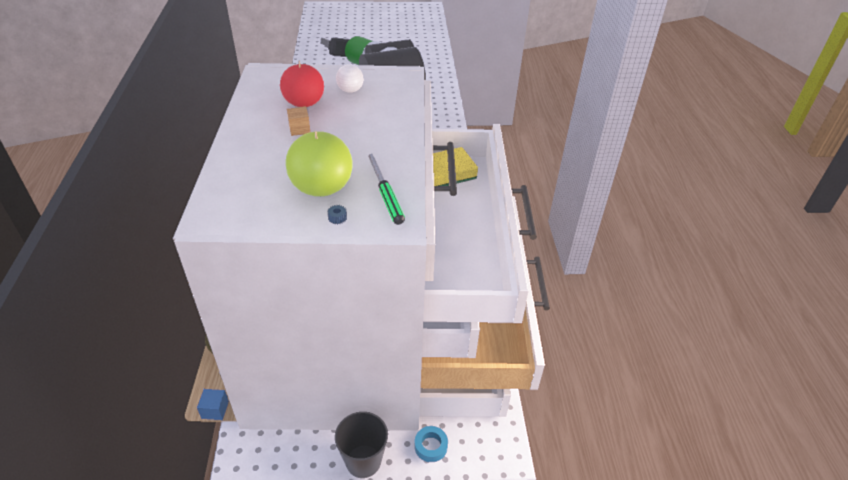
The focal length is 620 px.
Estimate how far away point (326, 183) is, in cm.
75.3
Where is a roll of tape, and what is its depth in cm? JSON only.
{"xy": [427, 453], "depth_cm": 98.2}
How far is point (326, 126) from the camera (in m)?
0.912
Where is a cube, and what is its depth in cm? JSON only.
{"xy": [298, 121], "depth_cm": 87.9}
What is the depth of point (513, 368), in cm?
94.4
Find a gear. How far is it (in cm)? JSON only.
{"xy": [337, 214], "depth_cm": 75.2}
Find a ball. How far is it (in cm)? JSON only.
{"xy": [349, 78], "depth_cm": 95.3}
